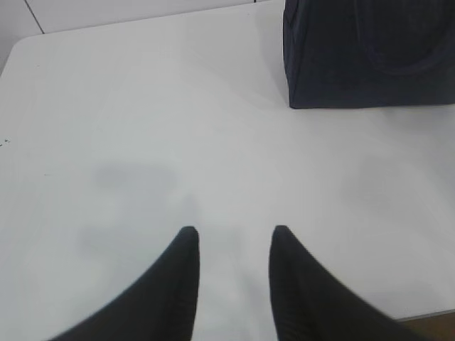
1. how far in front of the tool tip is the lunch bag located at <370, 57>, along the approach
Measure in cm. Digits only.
22
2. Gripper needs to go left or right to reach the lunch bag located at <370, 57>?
right
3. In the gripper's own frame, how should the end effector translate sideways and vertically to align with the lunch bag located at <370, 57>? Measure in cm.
right 12 and up 4
